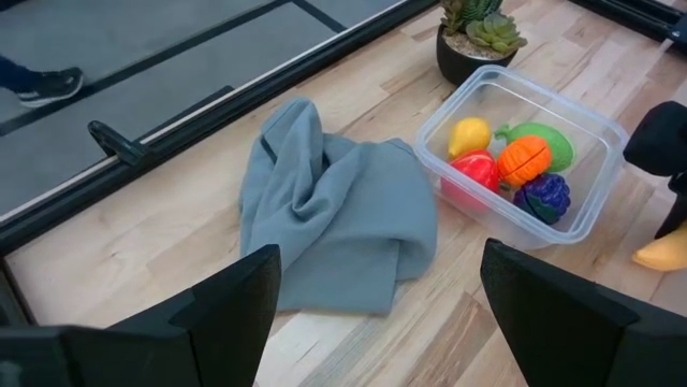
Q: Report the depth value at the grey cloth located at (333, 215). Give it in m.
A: 0.288
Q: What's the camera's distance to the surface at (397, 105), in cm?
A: 44.7
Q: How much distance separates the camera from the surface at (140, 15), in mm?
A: 1886
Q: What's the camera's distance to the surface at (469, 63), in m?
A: 0.421
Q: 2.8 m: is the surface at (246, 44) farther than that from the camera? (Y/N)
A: N.
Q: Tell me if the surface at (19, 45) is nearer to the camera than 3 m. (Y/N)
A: Y.
